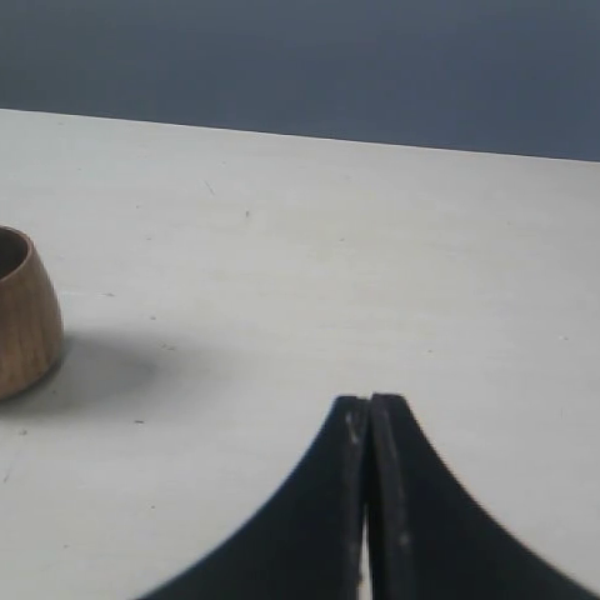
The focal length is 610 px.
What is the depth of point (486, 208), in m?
0.573
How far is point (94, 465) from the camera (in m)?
0.306
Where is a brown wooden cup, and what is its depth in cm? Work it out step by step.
Pixel: (13, 314)
Edges: (19, 393), (20, 231)
Span in the image = sqrt((20 - 19)**2 + (393 - 231)**2) = 162 px
Actual span ~ 8.5 cm
Depth = focal length * actual span / span in the image = 610 * 8.5 / 162 = 32.0 cm
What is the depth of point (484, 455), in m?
0.334
